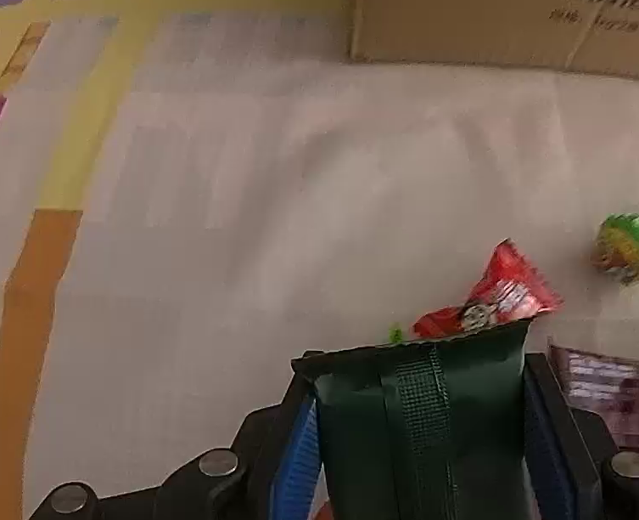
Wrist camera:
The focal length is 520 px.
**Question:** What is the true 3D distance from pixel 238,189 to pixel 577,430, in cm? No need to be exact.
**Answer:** roughly 14 centimetres

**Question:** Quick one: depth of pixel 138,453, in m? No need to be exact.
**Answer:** roughly 0.15 metres

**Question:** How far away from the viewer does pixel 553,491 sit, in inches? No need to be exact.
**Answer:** roughly 3 inches

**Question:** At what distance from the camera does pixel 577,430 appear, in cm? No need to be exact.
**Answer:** roughly 8 centimetres

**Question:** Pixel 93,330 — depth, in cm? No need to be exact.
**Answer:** roughly 16 centimetres

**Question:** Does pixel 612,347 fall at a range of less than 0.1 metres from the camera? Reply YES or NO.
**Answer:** NO

